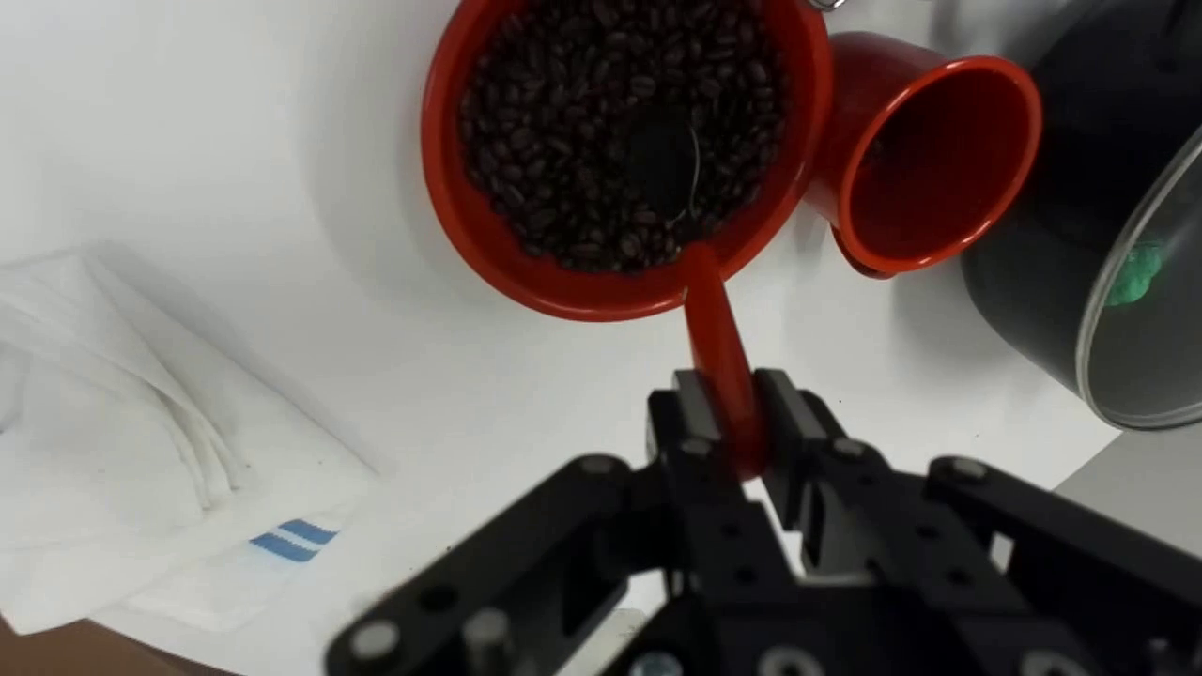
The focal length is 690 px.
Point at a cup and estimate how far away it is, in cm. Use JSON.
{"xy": [940, 169], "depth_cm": 31.6}
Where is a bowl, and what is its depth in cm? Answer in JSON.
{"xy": [439, 155], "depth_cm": 25.1}
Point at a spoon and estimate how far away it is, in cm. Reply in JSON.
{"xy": [713, 314], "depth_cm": 17.8}
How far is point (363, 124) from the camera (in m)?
0.28
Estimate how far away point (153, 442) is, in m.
0.31
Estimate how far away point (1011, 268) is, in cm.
35.5
